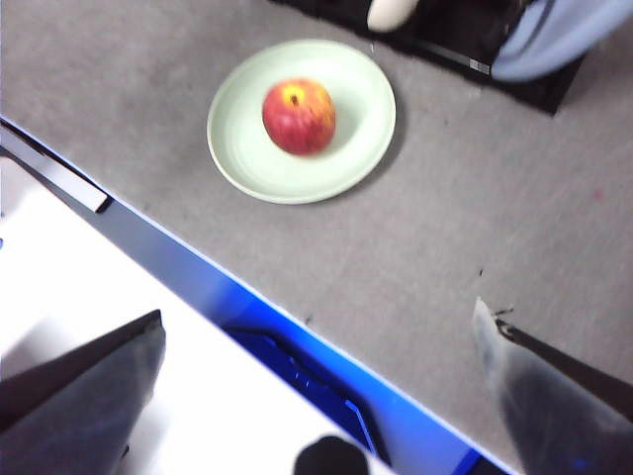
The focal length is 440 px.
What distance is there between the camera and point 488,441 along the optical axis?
1.171 feet

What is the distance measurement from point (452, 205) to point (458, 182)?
25 millimetres

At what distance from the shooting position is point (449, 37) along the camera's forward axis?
1.626 feet

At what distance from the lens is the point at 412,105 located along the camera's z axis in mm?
480

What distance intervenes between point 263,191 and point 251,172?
32 mm

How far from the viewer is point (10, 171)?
52.1 centimetres

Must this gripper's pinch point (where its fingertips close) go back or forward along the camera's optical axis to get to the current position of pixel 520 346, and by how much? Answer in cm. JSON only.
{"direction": "back", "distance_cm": 2.5}

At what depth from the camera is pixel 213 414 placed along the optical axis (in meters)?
0.386

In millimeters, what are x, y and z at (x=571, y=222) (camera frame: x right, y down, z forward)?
(226, -13, 410)

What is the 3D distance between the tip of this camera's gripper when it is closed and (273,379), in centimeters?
28.3

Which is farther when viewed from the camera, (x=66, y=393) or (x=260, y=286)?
(x=260, y=286)

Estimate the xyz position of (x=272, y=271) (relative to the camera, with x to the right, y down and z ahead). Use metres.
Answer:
(-0.051, 0.035, 0.435)

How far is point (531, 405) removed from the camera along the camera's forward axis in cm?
10.4

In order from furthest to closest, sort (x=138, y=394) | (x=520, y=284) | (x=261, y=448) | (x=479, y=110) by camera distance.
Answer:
(x=479, y=110) > (x=520, y=284) > (x=261, y=448) > (x=138, y=394)

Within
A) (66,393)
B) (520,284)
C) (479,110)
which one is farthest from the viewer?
(479,110)

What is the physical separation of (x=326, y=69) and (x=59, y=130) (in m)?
0.325

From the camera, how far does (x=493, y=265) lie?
40.6 centimetres

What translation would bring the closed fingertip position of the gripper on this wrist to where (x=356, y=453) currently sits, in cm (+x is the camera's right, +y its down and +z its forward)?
(2.6, 15.2, 23.2)

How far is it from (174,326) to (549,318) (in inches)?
13.34

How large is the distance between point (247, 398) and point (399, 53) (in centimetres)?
39.6

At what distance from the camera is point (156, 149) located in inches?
19.86

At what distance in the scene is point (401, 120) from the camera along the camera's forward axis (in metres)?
0.475

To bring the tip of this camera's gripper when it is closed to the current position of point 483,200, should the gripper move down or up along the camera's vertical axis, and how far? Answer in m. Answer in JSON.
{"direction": "up", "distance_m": 0.060}

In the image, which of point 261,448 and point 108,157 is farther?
point 108,157

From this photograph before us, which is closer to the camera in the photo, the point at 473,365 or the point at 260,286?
the point at 473,365

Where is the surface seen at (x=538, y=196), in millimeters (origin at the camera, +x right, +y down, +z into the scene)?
(202, -37, 423)

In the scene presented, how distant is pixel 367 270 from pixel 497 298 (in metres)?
0.117
